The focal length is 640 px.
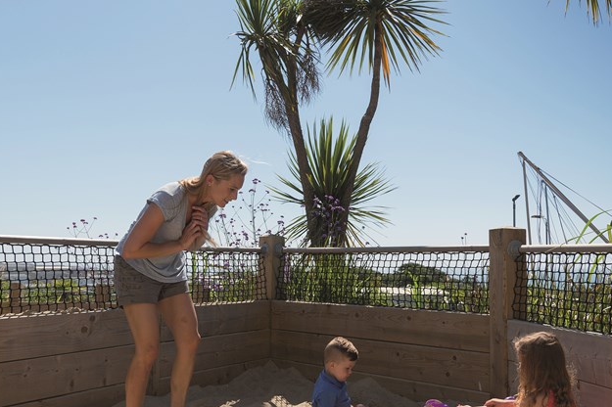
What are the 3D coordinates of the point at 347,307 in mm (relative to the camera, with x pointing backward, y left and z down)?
(-4801, -314, 787)

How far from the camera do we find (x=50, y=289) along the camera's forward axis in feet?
12.7

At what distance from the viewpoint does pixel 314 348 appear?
16.3 ft

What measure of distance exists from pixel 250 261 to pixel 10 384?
2.17m

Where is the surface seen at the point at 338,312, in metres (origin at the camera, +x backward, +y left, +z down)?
(-4.85, -0.25, 0.83)

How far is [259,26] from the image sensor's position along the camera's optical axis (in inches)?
374

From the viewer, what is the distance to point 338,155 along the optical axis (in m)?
8.94

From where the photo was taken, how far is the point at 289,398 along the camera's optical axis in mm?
4402

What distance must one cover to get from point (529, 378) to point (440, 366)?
146 centimetres

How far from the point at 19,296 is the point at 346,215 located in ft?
18.3

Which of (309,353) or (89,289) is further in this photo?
(309,353)

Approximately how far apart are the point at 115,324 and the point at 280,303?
1.51m

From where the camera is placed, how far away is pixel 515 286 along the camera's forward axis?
3.84 metres

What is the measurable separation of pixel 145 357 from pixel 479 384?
207 cm

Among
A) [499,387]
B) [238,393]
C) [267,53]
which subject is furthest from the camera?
[267,53]

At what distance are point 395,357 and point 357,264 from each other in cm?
86

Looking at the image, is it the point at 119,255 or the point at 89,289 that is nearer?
the point at 119,255

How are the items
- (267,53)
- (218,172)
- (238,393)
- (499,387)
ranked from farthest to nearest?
1. (267,53)
2. (238,393)
3. (499,387)
4. (218,172)

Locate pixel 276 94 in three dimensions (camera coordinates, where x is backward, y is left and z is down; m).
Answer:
(-9.65, 0.43, -1.63)

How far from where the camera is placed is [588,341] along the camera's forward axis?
3158mm

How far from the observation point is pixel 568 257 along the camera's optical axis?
11.3 feet

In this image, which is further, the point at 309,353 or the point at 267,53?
the point at 267,53

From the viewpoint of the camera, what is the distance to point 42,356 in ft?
12.2
